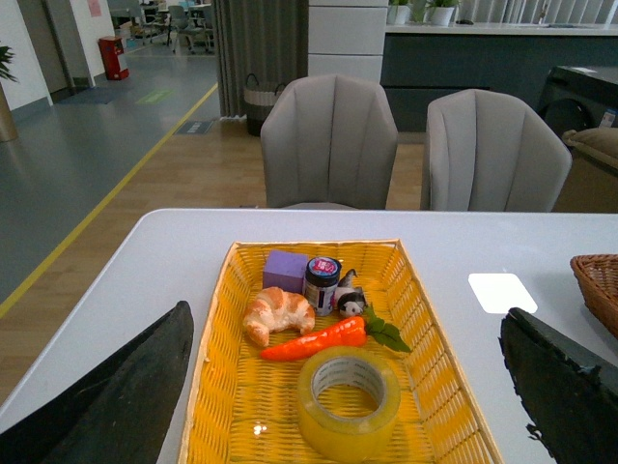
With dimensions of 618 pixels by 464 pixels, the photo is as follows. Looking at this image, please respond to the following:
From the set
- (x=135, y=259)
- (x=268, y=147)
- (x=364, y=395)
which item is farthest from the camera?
(x=268, y=147)

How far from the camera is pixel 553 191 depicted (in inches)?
45.86

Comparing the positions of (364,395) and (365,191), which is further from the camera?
(365,191)

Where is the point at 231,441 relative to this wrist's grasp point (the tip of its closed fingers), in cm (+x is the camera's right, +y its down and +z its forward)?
(-8.8, 18.7, 29.0)

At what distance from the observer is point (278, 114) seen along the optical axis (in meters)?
1.19

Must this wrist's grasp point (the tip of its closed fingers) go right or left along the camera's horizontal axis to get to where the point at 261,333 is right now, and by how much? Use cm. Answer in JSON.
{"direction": "left", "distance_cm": 6.8}

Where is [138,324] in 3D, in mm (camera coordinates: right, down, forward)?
(-247, 126, 557)

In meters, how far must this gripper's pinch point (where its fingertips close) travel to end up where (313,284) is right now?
0.42

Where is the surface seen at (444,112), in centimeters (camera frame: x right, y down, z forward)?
(39.5, -36.1, 111.2)

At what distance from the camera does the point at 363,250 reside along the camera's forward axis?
61.9cm

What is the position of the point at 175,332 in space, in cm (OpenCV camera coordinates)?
(-3.1, 2.2, 8.8)

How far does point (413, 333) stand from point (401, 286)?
0.08m

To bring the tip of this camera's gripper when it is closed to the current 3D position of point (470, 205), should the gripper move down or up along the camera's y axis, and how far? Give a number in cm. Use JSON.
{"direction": "up", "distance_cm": 12.5}

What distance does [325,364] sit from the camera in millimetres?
429

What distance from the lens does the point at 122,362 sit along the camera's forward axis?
0.07 m

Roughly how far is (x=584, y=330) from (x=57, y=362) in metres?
0.73

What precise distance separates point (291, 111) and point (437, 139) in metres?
0.45

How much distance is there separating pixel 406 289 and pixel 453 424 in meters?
0.20

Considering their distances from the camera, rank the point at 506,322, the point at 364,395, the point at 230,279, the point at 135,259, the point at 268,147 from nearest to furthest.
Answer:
the point at 506,322 < the point at 364,395 < the point at 230,279 < the point at 135,259 < the point at 268,147

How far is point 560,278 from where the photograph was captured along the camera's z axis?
66.0cm

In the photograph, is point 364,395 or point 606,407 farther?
point 364,395

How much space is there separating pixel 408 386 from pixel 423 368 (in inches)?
1.09

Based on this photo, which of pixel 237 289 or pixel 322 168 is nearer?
pixel 237 289

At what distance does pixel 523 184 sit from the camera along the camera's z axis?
1.21 meters

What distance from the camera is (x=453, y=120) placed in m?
1.12

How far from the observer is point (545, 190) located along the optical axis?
1.18 m

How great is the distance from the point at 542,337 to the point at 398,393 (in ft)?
1.12
